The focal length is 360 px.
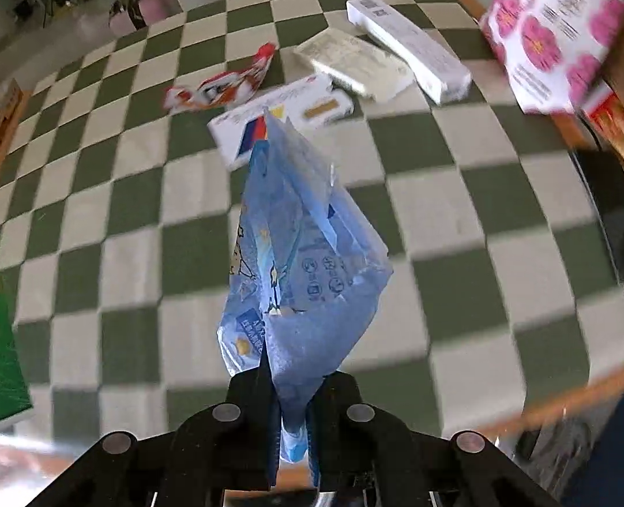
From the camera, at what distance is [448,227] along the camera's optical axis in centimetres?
30.5

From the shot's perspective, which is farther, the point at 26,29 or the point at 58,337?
the point at 26,29

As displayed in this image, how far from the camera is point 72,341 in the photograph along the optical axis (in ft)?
0.995

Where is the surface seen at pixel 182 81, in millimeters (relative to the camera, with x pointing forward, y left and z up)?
(427, 176, 238)

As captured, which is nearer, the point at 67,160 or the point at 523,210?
the point at 523,210

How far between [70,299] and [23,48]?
3877 millimetres

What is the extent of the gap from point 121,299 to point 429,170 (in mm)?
327

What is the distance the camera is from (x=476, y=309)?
0.905ft

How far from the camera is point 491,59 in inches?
15.19

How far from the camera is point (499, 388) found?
0.249 m

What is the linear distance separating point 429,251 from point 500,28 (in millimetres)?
307

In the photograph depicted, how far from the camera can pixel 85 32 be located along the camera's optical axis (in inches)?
78.27

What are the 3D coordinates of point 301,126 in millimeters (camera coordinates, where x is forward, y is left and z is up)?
(360, 10, 134)

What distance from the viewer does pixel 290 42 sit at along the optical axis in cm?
43.0

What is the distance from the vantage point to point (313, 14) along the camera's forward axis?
0.456 metres

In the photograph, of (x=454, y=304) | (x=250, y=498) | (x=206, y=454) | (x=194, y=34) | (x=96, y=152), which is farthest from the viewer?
(x=250, y=498)

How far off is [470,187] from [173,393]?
13.05 inches

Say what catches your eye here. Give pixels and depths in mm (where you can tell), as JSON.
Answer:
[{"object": "blue snack bag", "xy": [295, 275], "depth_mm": 91}, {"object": "pink-flowered box", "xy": [555, 33], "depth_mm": 249}, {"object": "red-and-white wrapper", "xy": [220, 88], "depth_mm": 397}, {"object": "flat white carton", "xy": [235, 125], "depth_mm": 374}, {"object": "clear packet", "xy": [356, 62]}, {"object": "long white box", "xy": [408, 39], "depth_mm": 363}]
